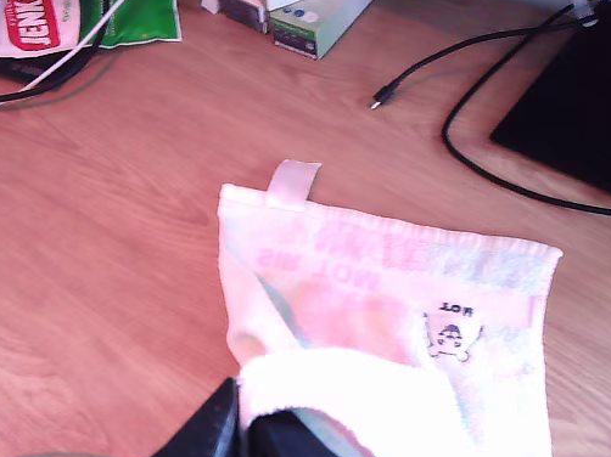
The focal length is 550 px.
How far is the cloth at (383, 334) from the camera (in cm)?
32.9
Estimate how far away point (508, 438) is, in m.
0.30
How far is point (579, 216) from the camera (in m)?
0.36
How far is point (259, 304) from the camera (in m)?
0.35
